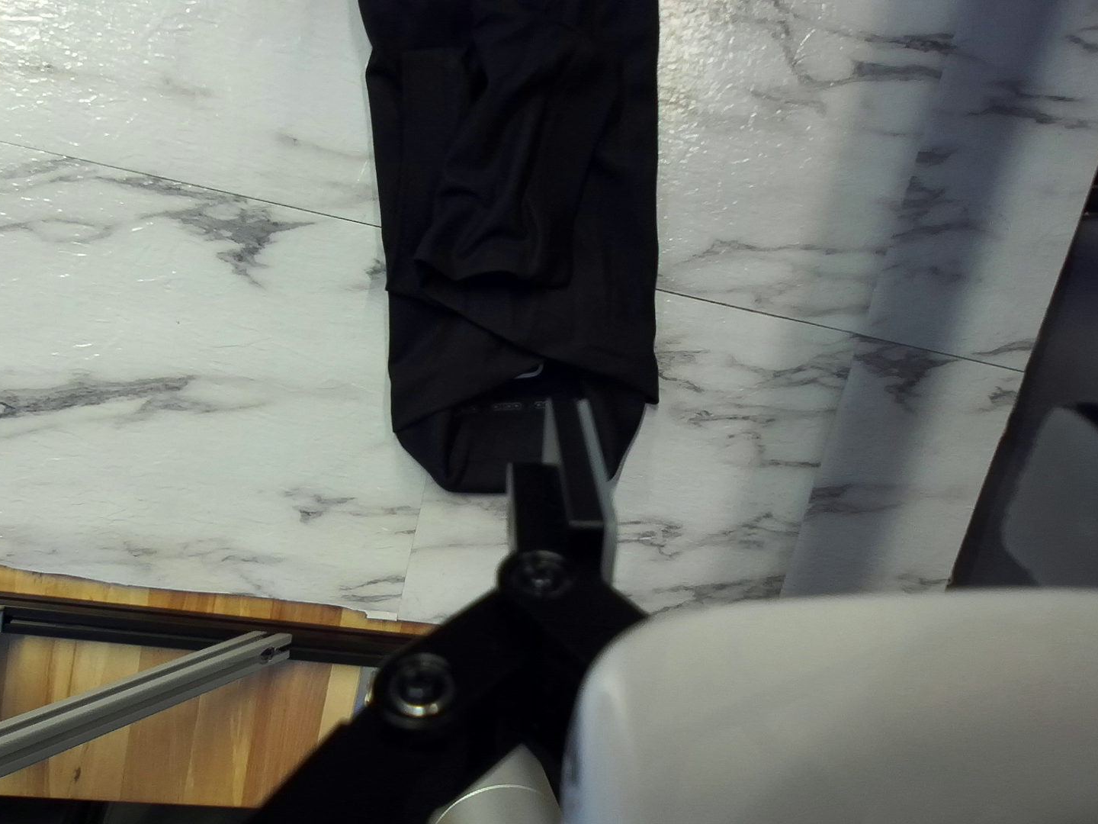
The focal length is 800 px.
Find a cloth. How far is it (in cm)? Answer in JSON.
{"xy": [511, 81], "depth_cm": 47.8}
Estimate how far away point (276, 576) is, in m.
0.573
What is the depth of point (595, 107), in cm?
50.9
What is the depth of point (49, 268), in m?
0.498
